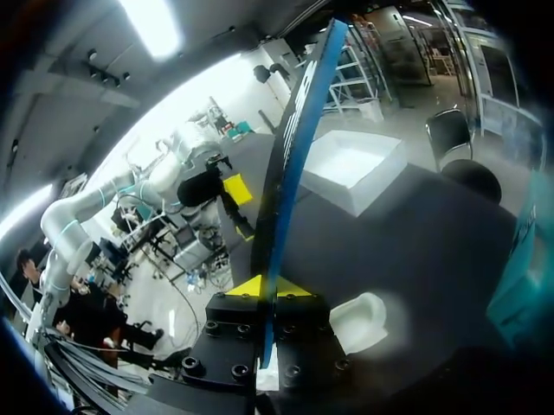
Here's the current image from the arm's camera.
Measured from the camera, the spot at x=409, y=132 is 1.81 m away.
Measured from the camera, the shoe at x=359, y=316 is 0.23 m away.
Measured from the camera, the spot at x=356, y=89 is 3.10 m away.
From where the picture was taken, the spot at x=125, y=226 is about 3.47 m away.
